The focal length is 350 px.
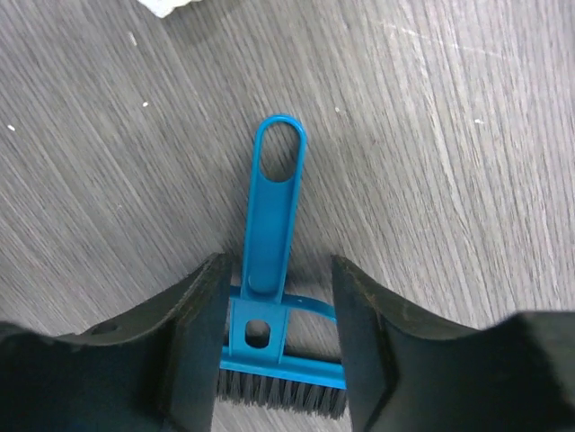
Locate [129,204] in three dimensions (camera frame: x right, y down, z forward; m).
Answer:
(-0.067, -0.006, 0.148)

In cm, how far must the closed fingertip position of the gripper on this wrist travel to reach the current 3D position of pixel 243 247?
1.7

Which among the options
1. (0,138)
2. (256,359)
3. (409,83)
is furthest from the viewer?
(256,359)

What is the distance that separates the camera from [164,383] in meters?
0.067

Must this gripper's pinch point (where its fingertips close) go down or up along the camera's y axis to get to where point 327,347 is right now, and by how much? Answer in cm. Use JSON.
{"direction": "down", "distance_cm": 4.6}

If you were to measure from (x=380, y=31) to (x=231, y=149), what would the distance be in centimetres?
6.5

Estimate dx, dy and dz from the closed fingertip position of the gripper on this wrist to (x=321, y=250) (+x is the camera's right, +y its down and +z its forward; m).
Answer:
(0.017, -0.004, 0.001)

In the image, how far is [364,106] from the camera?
0.123 m

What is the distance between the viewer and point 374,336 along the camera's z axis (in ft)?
0.246

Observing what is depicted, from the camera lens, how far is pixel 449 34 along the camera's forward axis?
11.1 cm

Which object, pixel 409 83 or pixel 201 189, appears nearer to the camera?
pixel 409 83

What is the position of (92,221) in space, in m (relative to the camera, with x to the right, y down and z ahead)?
(-0.085, 0.002, 0.153)

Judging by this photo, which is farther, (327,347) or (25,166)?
(327,347)

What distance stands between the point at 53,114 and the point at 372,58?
0.394ft

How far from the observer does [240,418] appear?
0.667 ft

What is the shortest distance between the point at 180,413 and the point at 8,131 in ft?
0.432

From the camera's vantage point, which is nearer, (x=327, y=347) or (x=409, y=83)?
(x=409, y=83)

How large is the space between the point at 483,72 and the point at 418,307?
82 millimetres

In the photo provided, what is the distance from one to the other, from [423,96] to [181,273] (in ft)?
0.403

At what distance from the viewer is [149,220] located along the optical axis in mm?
151

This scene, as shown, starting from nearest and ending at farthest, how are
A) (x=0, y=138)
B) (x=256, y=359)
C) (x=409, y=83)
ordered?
(x=409, y=83)
(x=0, y=138)
(x=256, y=359)

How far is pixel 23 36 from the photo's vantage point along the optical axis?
123 millimetres

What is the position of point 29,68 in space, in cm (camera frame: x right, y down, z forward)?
(-9.5, -5.4, 12.7)

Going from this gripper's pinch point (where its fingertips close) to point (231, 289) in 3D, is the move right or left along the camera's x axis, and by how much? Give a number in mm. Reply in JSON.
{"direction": "left", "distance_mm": 22}

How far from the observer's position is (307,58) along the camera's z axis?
118mm

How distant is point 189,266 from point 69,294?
6.7 cm

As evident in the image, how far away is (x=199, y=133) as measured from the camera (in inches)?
5.21
